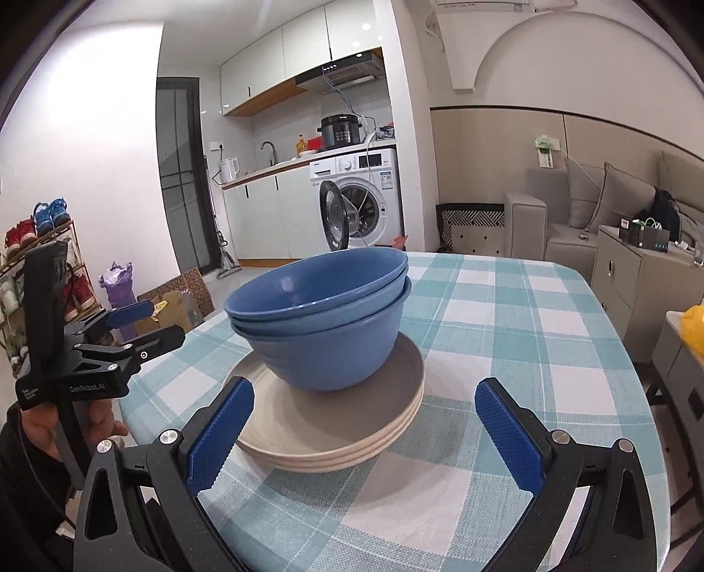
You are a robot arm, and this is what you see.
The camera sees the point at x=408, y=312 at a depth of 41 centimeters.
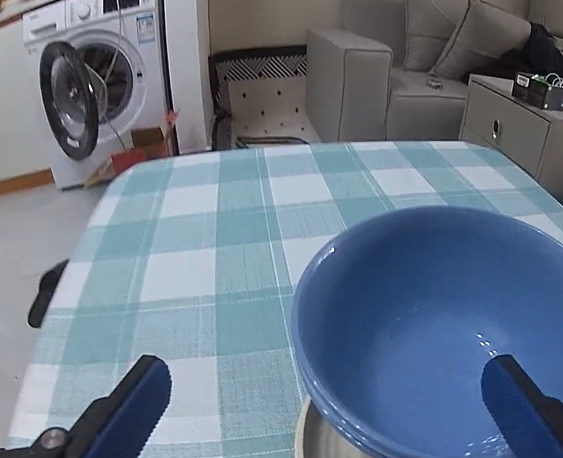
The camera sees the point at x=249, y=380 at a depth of 26 centimeters.
